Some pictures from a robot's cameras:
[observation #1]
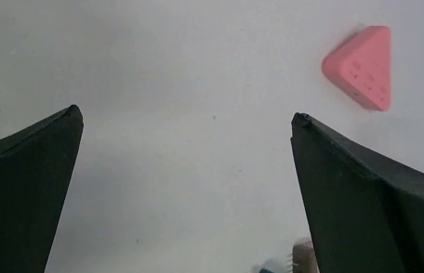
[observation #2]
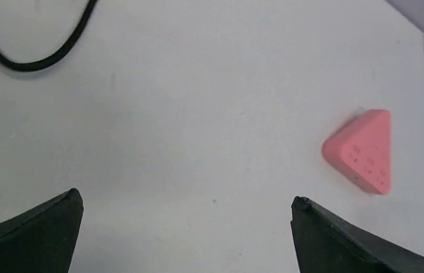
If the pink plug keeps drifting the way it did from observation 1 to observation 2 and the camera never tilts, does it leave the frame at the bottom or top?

bottom

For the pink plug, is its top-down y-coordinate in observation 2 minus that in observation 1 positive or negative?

positive

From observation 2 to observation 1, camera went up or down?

down

